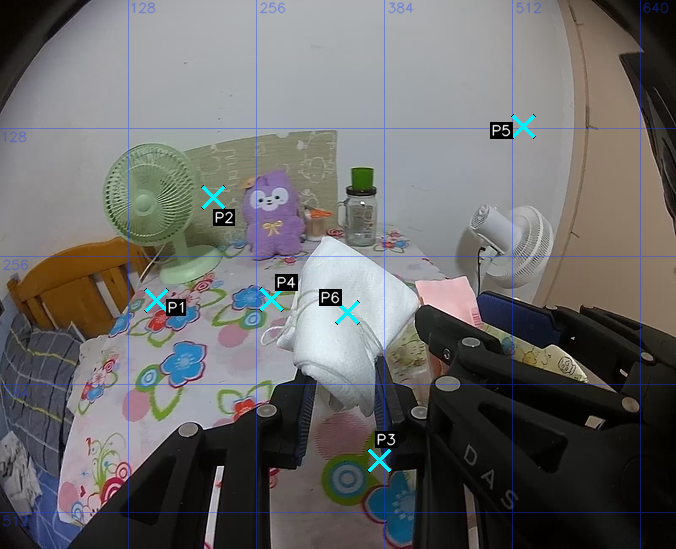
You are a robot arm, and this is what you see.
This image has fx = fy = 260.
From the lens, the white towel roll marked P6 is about 10.4 centimeters away.
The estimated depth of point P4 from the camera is 45.5 centimeters.
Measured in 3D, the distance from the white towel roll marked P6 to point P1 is 53.2 centimeters.
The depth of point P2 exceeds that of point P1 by 13.9 centimeters.
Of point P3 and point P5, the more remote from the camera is point P5.
